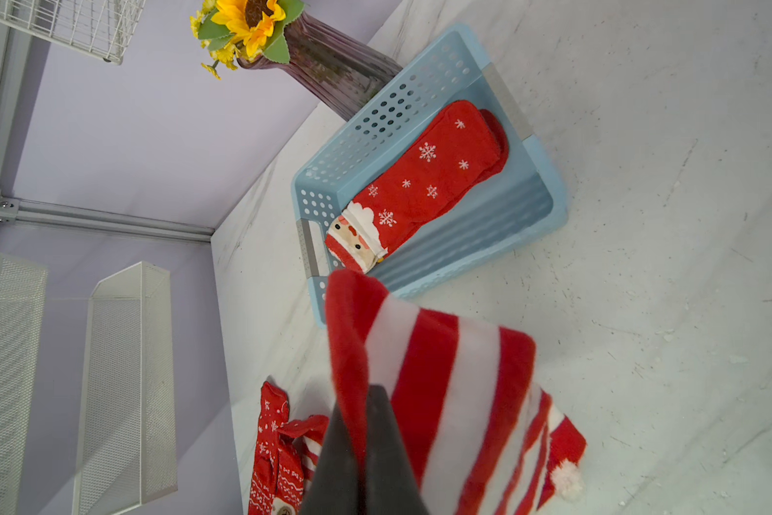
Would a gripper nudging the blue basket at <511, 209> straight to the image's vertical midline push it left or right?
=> left
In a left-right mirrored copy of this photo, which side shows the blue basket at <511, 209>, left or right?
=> left
